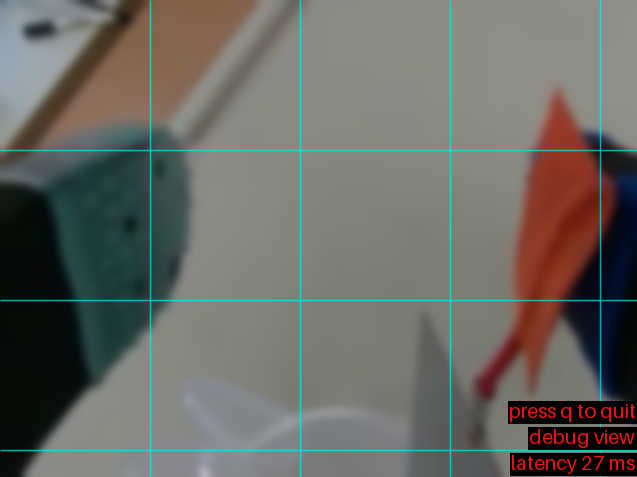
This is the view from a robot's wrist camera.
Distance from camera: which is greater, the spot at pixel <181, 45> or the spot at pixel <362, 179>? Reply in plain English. The spot at pixel <181, 45>.
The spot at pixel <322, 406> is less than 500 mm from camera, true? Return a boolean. true
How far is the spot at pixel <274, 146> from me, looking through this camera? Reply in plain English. I'd say 364 mm.
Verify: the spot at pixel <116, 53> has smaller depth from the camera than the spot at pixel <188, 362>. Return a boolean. false
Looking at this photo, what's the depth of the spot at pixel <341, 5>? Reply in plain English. Around 375 mm.
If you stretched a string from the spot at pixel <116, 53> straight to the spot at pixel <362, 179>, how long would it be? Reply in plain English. roughly 602 mm
